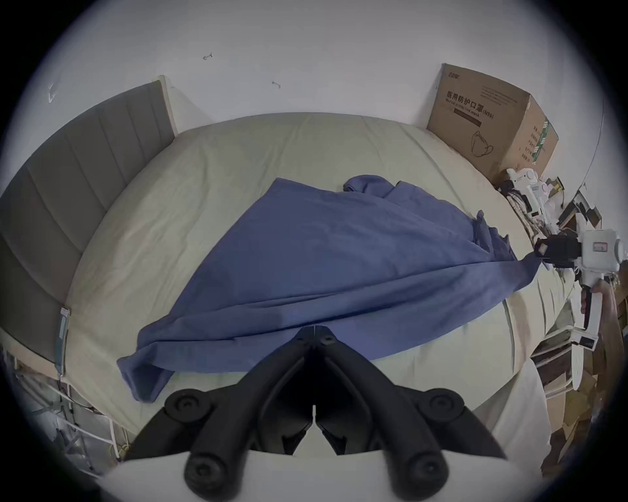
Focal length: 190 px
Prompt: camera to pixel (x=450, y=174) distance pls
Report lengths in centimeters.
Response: 47.7 centimetres.

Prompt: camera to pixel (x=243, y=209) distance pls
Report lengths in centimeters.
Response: 31.3 centimetres.

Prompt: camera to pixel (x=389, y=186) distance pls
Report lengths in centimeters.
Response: 33.8 centimetres.

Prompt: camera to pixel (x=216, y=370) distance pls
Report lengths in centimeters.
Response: 15.5 centimetres.

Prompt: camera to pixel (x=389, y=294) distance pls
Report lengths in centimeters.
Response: 21.5 centimetres.

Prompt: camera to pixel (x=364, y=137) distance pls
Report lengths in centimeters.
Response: 57.9 centimetres.

